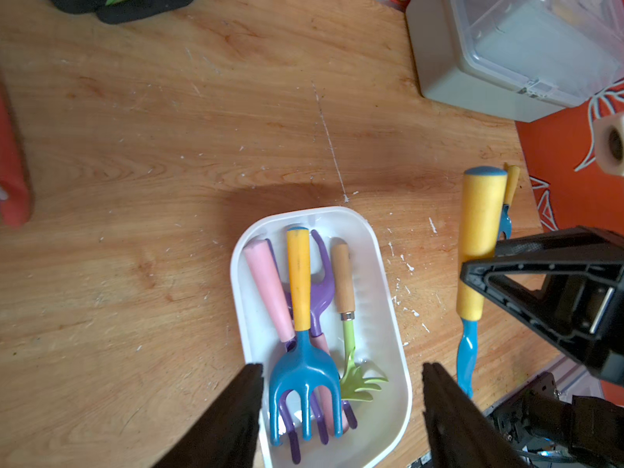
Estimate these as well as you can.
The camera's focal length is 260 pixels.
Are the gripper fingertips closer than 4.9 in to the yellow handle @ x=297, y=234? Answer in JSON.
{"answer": false}
